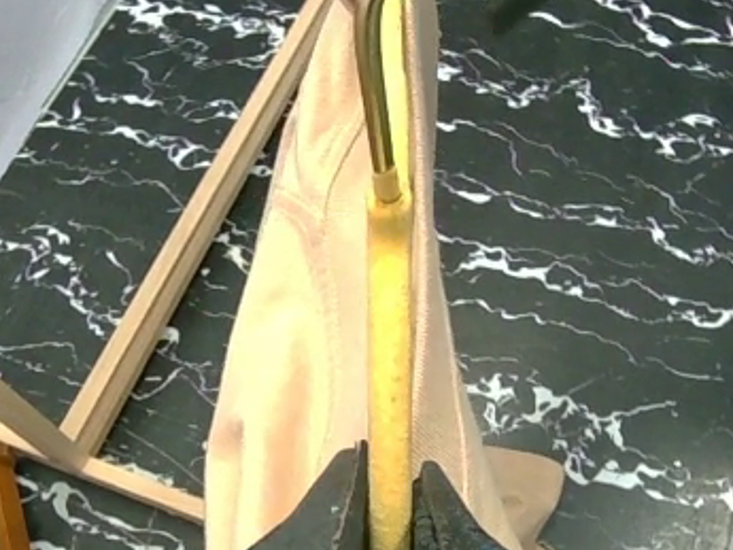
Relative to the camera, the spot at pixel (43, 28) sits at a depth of 72.9 cm.
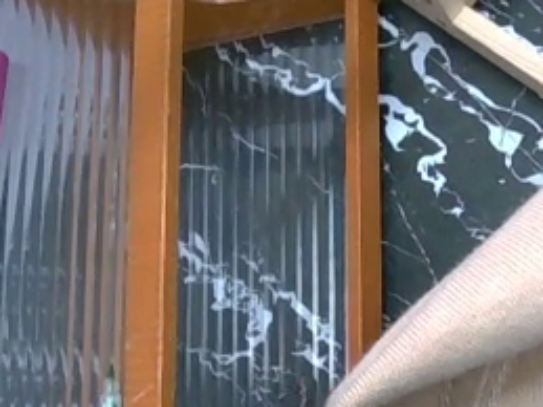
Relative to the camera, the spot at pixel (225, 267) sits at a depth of 50.0 cm.
